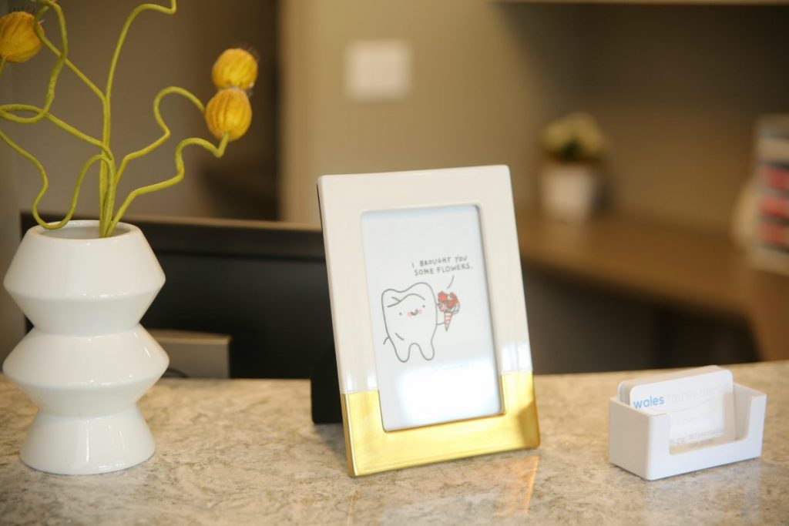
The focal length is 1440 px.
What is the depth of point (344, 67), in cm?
231.6
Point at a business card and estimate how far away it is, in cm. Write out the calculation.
Position in the image: (687, 404)
Edge pixels: (619, 386), (733, 417)
Apparent size = sqrt((733 - 619)**2 + (417 - 386)**2) = 118 px
True size ~ 8.4 cm
Distance from the camera = focal length * true size / apparent size = 1440 * 8.4 / 118 = 102.5 cm
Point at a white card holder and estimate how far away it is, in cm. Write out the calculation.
Position in the image: (653, 438)
Edge pixels: (609, 448), (763, 429)
Apparent size = sqrt((763 - 609)**2 + (448 - 429)**2) = 155 px
True size ~ 10.8 cm
Distance from the camera = focal length * true size / apparent size = 1440 * 10.8 / 155 = 100.3 cm
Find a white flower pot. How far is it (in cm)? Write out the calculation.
Position in the image: (569, 191)
Edge pixels: (557, 162), (583, 221)
Apparent size = sqrt((583 - 557)**2 + (221 - 162)**2) = 64 px
True size ~ 11.5 cm
Distance from the camera = focal length * true size / apparent size = 1440 * 11.5 / 64 = 258.8 cm
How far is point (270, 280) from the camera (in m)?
1.20
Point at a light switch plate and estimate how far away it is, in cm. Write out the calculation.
Position in the image: (378, 70)
Edge pixels: (345, 75), (410, 64)
Apparent size = sqrt((410 - 345)**2 + (75 - 64)**2) = 66 px
True size ~ 10.9 cm
Distance from the camera = focal length * true size / apparent size = 1440 * 10.9 / 66 = 237.8 cm
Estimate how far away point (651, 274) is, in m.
2.11
